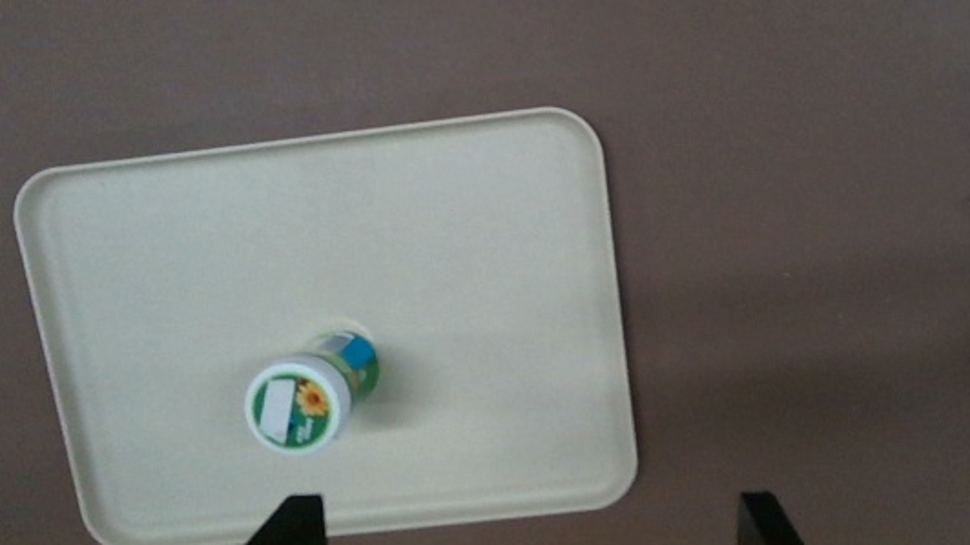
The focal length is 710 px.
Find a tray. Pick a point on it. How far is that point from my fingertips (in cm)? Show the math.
Where the fingertips would meet: at (535, 497), depth ≈ 15.5 cm
Tray: at (443, 237), depth ≈ 46.0 cm
Ahead = object depth − fingertip depth = 46.0 − 15.5 = 30.5 cm
Right of the fingertips ≈ -7.9 cm
Down from the fingertips ≈ -6.5 cm
Total distance = √(ahead² + right² + down²) = √(30.5² + (-7.9)² + (-6.5)²) = 32.2 cm
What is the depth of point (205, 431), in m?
0.48
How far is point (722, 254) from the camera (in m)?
0.46
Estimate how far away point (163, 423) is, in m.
0.48
